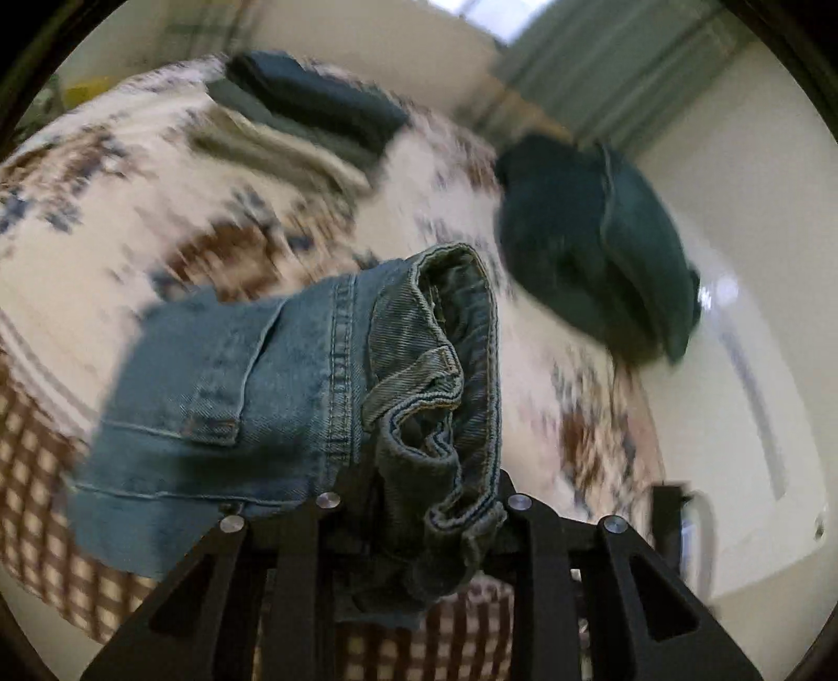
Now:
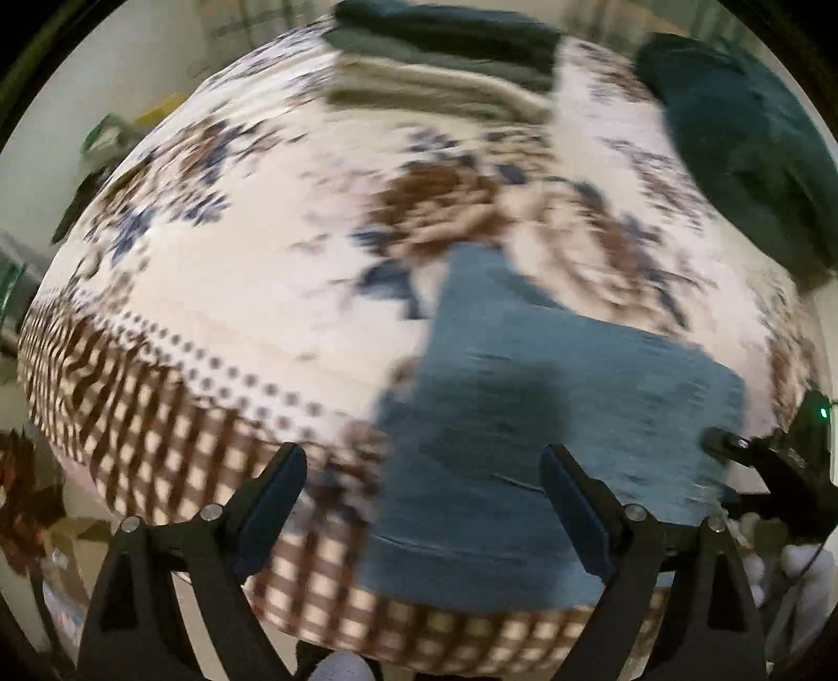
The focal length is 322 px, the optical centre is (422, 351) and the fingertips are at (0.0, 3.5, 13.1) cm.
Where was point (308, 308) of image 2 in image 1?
[99, 328]
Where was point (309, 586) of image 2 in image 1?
[47, 545]
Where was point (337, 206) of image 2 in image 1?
[148, 245]
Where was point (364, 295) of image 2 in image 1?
[138, 327]
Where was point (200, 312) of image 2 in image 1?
[32, 309]
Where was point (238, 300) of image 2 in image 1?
[58, 308]
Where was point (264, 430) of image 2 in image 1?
[51, 421]
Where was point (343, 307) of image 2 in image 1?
[122, 333]
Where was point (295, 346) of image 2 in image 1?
[83, 357]
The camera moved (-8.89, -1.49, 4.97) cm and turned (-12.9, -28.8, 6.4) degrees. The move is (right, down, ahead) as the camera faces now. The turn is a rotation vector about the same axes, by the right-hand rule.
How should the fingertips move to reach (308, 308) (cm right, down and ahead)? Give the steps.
Same point in image 1: (99, 328)
Lens distortion: too large to triangulate
Depth by eye ≈ 25.1 cm
Right of the camera ≈ -9.4 cm
Down from the camera ≈ -3.5 cm
Offset = (right, down, depth) − fingertips = (-9.4, -3.5, 25.1) − (0.0, 3.5, 13.1) = (-9.4, -7.0, 12.0) cm
Would closing now pinch that exact spot? no
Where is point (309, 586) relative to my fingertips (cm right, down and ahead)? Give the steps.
Same point in image 1: (47, 545)
Lens distortion: too large to triangulate
Depth by eye ≈ 17.4 cm
Right of the camera ≈ -8.2 cm
Down from the camera ≈ 16.9 cm
Offset = (right, down, depth) − fingertips = (-8.2, 16.9, 17.4) − (0.0, 3.5, 13.1) = (-8.2, 13.4, 4.3) cm
Would closing now pinch that exact spot? no
